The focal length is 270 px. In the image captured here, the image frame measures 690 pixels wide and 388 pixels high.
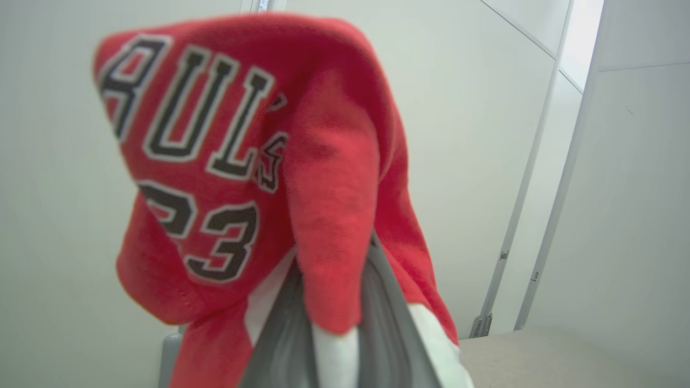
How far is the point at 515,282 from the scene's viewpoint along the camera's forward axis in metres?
1.065

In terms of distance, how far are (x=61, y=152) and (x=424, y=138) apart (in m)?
0.781

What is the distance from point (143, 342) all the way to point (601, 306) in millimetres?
1191

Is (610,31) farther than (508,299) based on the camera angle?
No

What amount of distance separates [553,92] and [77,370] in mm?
1591

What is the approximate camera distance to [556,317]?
0.816 meters

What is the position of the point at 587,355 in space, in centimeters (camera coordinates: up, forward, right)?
(-41.2, 62.0, 61.6)

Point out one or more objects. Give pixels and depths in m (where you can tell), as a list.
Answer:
- red jersey (323, 178)
- seat (544, 355): 0.573 m

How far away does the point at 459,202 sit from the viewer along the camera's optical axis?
35.08 inches

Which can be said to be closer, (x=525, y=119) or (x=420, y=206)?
(x=420, y=206)

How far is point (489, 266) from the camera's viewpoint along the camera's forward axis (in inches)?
40.30

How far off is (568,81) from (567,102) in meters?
0.080

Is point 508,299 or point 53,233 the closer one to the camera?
point 53,233

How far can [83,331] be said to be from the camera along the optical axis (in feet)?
1.564

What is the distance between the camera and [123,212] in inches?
18.68

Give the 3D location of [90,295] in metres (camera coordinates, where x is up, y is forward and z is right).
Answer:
(-0.194, 0.473, -0.470)

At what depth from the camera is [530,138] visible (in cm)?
101.5

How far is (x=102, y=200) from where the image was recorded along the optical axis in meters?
0.454
